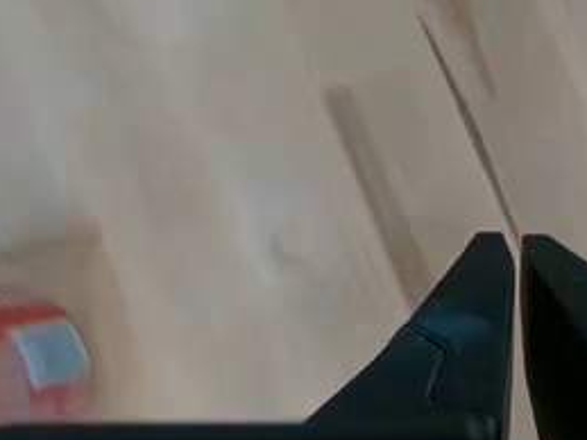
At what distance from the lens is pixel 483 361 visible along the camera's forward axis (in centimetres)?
6.7

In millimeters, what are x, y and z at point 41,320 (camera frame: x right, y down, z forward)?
(-74, 30, 250)

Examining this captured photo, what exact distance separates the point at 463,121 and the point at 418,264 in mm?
54

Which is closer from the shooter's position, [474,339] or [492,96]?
[474,339]

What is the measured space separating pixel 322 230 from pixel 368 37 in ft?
0.234

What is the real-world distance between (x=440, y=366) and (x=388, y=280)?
0.195 meters

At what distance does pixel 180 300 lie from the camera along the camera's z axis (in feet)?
0.884

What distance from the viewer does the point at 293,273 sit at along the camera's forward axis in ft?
0.869

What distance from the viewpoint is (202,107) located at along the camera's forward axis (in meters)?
0.272

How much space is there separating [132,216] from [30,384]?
6.9 cm

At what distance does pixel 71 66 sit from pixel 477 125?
14.5 centimetres

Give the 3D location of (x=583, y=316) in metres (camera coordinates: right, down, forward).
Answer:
(0.030, 0.010, 0.073)

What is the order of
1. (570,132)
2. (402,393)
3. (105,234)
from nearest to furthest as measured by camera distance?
(402,393)
(570,132)
(105,234)

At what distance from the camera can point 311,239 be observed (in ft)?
0.868

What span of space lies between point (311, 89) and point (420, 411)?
0.216 meters

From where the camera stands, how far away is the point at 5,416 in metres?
0.208

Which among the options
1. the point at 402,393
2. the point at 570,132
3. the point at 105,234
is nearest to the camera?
the point at 402,393

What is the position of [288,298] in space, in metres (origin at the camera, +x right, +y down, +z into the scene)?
(0.000, 0.026, 0.264)

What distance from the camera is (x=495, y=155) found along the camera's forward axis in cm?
25.7

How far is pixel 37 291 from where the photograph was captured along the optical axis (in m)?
0.276

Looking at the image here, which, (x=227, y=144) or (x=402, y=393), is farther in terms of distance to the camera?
(x=227, y=144)

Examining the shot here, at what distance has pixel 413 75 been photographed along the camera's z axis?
0.861 feet
